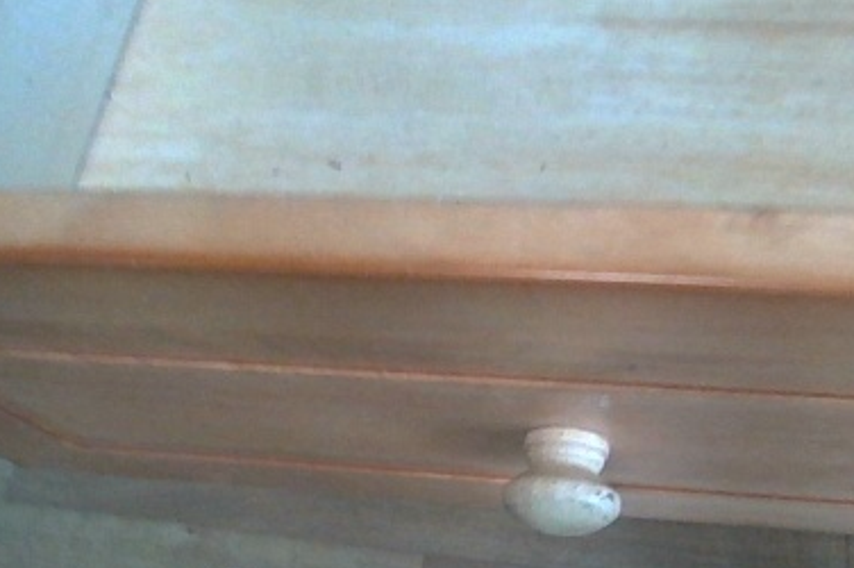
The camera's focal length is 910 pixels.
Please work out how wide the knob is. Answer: 1.9 centimetres, roughly.
